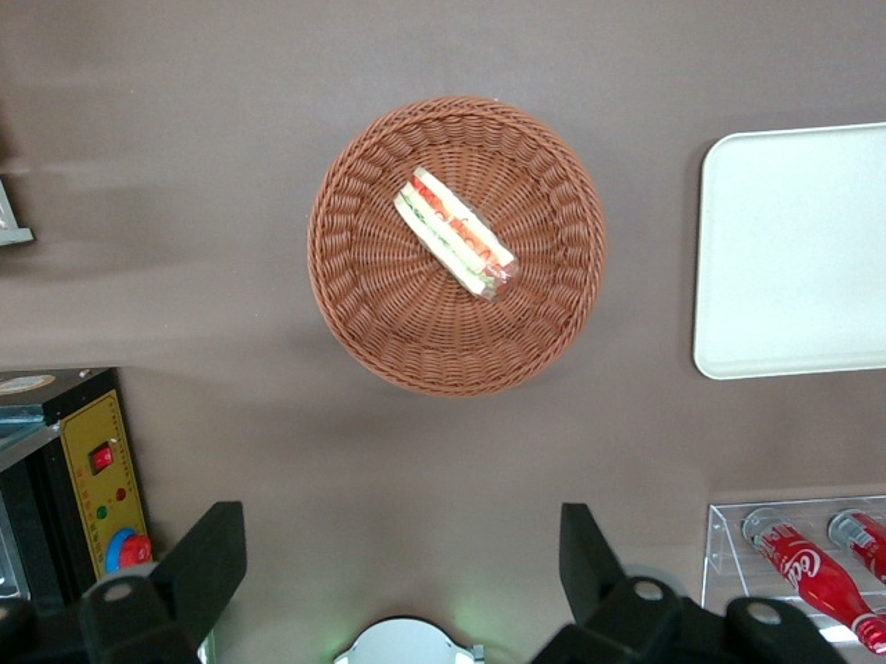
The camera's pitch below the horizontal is 76°.
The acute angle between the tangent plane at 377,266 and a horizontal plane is 3°.
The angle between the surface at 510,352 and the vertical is 38°.
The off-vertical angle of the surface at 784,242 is 90°.
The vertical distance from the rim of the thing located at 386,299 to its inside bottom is 4.8 cm.
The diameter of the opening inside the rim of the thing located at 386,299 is 27.3 cm.
